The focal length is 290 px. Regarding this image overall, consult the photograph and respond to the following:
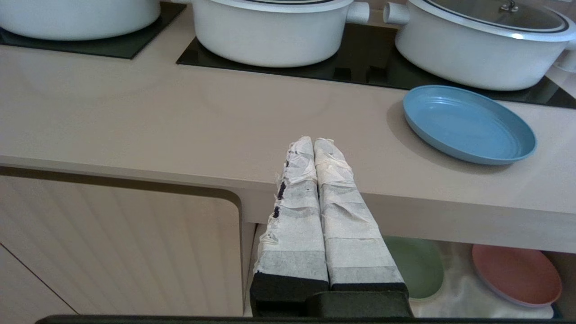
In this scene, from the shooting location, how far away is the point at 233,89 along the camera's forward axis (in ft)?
1.58

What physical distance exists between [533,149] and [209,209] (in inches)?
17.51

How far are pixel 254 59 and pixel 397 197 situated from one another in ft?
1.14

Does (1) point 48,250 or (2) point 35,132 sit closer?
(2) point 35,132

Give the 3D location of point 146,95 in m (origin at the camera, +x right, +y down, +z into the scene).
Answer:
(-0.219, -0.108, 0.447)

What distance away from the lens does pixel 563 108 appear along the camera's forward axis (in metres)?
0.56

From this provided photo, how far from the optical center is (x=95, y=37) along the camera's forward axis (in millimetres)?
546

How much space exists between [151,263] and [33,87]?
0.32 meters

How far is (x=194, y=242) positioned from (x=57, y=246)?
232mm

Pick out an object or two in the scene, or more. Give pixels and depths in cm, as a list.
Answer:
- green plate [416, 265]: 75.4 cm
- pink plate [517, 274]: 74.7 cm

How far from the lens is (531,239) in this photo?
0.41 m

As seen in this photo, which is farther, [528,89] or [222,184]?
[528,89]

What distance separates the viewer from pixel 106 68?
49.1 centimetres

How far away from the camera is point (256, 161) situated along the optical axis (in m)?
0.37

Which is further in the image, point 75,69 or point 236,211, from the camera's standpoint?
point 75,69

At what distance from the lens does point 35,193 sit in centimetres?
37.2

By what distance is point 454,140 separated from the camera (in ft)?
1.46

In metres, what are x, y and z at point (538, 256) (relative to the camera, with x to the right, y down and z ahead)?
(0.655, 0.238, 0.764)
